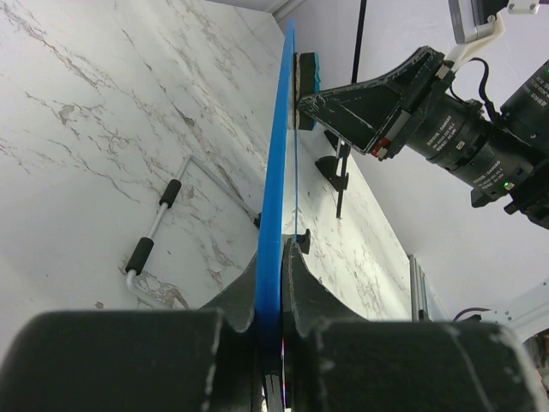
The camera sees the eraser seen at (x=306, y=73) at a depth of 0.315 metres.
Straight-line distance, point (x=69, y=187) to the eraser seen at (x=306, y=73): 0.221 metres.
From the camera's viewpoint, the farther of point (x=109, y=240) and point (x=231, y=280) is point (x=231, y=280).
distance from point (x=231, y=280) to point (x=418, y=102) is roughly 0.224 metres
